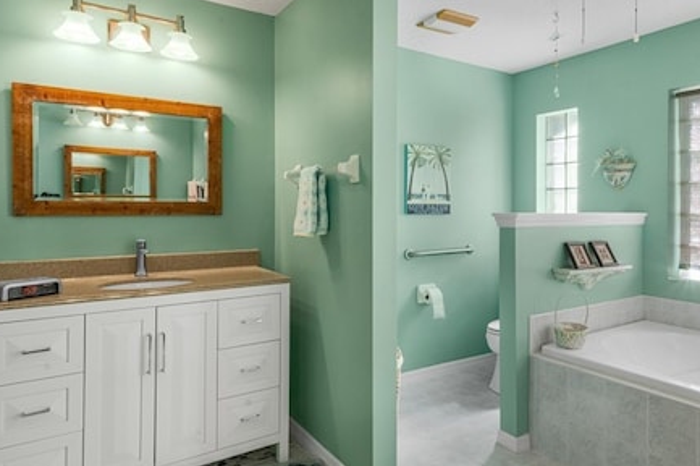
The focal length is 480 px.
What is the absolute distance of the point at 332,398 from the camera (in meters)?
2.56

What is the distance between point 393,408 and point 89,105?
219cm

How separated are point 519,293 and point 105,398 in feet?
6.71

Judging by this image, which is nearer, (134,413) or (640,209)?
(134,413)

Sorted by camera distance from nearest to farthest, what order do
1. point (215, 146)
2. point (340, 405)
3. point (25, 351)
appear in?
point (25, 351), point (340, 405), point (215, 146)

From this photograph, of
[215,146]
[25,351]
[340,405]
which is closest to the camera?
[25,351]

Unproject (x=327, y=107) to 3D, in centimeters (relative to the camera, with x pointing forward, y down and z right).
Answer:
(254, -66, -11)

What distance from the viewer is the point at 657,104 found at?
305 cm

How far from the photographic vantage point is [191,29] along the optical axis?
2933 millimetres

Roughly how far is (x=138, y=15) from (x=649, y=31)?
3207mm

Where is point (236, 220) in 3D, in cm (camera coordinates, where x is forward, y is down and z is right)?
(311, -8, -68)

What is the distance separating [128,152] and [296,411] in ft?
5.72

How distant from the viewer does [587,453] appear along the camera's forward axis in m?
2.34

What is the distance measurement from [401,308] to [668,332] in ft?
5.94

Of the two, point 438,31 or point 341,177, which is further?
point 438,31

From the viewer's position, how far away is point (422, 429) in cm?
298

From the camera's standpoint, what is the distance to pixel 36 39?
2.61m

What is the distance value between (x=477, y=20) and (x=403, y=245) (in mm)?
1673

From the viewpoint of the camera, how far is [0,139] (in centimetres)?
258

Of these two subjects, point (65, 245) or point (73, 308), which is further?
point (65, 245)

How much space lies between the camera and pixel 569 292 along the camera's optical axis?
9.22 feet

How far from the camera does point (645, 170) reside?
10.3 ft

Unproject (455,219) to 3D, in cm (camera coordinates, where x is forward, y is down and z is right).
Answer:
(389, -12, 88)
